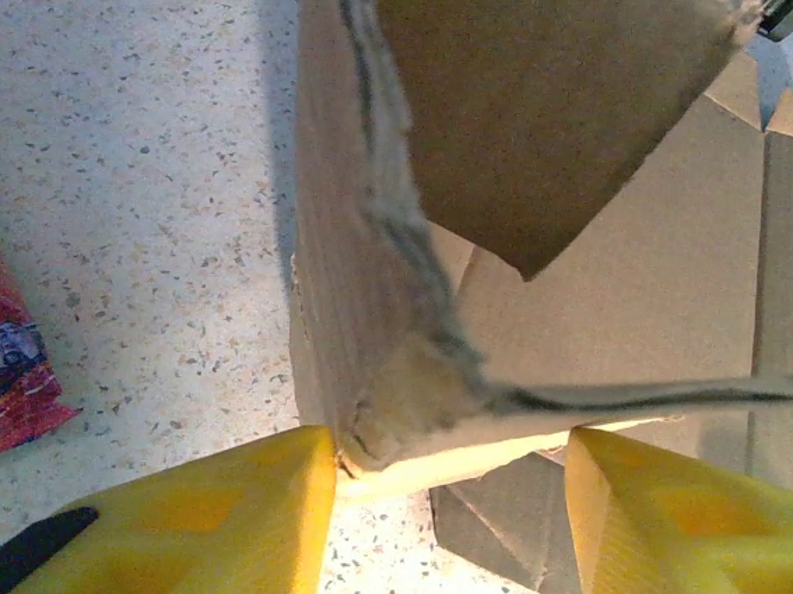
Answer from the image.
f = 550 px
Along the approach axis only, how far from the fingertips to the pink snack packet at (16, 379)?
~4.4 centimeters.
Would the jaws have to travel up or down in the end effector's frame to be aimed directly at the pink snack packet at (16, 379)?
Down.
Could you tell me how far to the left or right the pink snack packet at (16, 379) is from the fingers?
Left by 11.6 centimeters.
